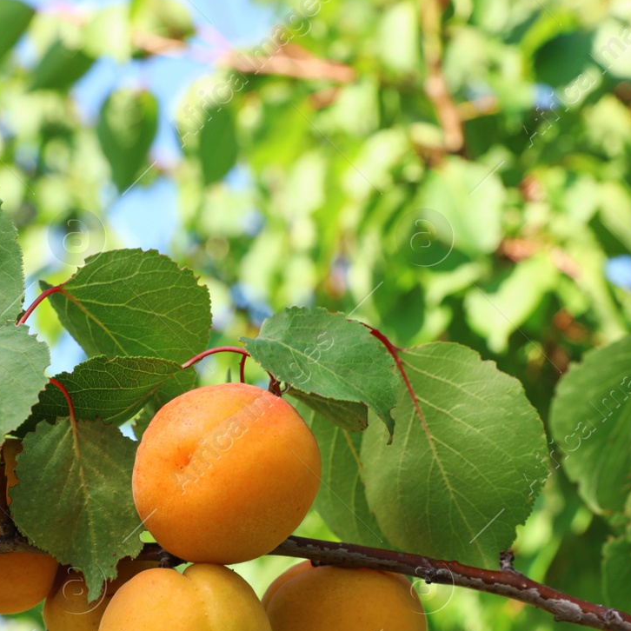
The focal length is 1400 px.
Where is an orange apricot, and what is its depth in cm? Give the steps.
Location: (225, 474)
Edge pixels: (143, 521), (307, 425)
Size in pixels = √((307 − 143)² + (521 − 425)²) = 190 px
Physical size ≈ 4.6 cm
Distance = focal length × physical size ÷ size in pixels = 1400 × 4.6 ÷ 190 = 33.9 cm
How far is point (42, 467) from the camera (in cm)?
34.4
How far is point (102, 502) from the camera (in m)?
0.350
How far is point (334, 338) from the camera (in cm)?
34.1
